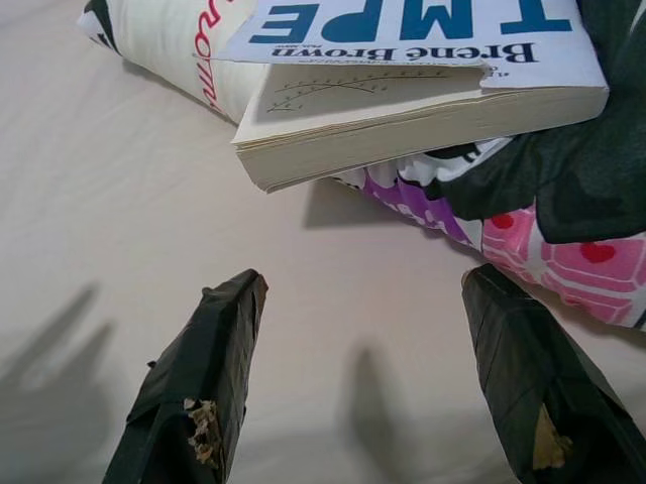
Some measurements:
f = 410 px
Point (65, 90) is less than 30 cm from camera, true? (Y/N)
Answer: N.
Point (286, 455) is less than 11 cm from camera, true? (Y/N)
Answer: N.
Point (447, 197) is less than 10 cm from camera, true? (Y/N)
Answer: N.
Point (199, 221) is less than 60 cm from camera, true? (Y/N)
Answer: Y.
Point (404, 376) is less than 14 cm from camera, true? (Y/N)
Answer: N.
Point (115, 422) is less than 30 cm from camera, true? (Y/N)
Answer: Y.
